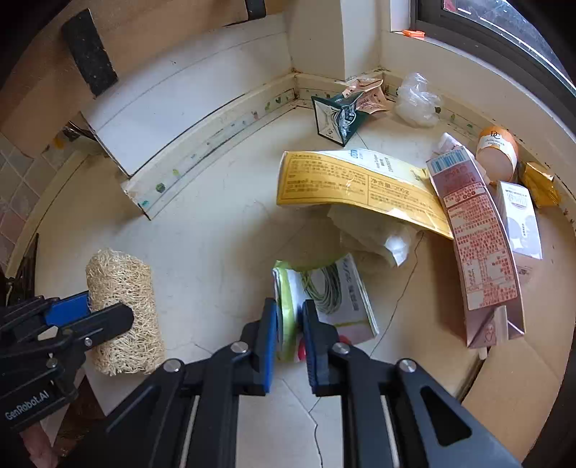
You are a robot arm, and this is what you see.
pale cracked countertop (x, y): (223, 252)
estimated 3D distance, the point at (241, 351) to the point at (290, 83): 32 centimetres
